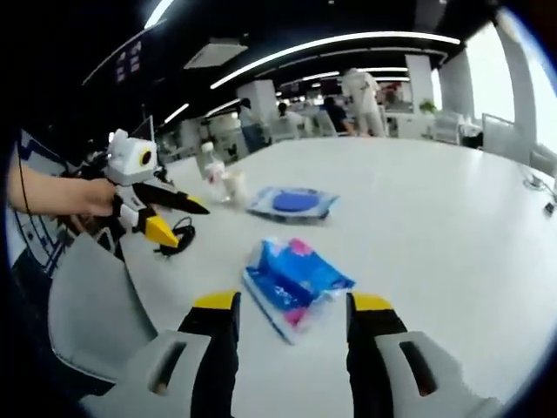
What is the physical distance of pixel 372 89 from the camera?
194.0 centimetres

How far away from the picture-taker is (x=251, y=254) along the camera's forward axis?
0.303 meters

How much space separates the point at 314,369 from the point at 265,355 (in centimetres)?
5.4

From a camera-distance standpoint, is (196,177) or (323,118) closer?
(196,177)

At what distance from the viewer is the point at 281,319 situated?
0.186m

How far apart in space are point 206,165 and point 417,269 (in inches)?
20.92

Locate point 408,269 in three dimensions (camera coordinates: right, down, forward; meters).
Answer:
(0.163, 0.078, 0.206)

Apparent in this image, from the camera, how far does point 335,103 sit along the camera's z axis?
229.0 centimetres

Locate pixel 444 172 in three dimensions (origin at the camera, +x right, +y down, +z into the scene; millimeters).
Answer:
(484, -125, 417)

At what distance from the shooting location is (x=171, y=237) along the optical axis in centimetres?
17.3

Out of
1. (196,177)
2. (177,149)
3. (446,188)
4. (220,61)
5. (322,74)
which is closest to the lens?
(446,188)

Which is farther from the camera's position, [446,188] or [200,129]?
[200,129]

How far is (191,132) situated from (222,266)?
20.755 feet

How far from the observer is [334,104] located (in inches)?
88.87

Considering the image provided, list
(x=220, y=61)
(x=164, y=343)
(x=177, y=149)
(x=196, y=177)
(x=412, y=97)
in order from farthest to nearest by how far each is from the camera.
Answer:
(x=177, y=149), (x=412, y=97), (x=220, y=61), (x=196, y=177), (x=164, y=343)

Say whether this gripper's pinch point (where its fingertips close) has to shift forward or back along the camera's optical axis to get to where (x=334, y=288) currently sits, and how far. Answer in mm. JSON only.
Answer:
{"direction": "forward", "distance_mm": 73}

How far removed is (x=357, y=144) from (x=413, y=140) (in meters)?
0.339

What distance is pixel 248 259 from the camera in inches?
11.55

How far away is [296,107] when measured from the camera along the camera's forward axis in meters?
3.229

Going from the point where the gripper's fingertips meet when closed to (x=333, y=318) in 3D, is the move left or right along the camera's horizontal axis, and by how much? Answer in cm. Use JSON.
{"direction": "right", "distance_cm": 3.8}

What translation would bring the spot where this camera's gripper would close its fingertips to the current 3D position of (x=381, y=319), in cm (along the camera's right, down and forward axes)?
(3.1, -0.6, -6.1)

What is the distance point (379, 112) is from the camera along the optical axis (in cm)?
216.3

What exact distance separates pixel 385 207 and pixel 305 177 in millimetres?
278

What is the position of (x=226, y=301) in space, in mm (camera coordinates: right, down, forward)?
(-34, 49, 88)

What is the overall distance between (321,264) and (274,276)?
0.067 m

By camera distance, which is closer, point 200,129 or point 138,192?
point 138,192

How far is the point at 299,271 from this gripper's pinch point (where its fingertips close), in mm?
109
